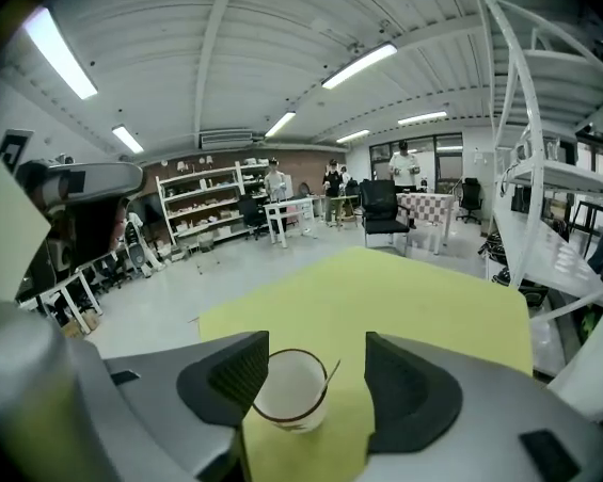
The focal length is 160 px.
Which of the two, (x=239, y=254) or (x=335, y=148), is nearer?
(x=239, y=254)

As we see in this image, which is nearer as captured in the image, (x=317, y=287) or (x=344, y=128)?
(x=317, y=287)

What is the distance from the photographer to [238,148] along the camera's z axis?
4167 mm

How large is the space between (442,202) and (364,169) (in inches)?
183.49

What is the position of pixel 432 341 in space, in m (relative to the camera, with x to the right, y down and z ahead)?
(0.236, 0.179, 0.205)

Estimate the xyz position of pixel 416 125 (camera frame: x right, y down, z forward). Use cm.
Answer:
(342.6, -366.3, 375.1)

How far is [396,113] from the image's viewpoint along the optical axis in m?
3.06

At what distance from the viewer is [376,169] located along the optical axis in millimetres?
5214

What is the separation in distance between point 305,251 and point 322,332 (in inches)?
91.66

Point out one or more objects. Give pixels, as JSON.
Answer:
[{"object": "spoon", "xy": [332, 372]}, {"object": "cup", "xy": [288, 391]}]

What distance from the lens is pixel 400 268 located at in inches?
17.89

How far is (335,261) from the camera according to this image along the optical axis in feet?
1.88

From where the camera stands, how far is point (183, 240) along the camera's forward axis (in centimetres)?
354.0

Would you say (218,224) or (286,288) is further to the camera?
(218,224)

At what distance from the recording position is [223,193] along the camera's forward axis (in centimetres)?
412.2

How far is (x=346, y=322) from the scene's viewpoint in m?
0.30

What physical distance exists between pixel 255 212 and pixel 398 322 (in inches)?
161.04

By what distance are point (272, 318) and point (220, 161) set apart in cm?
483.5
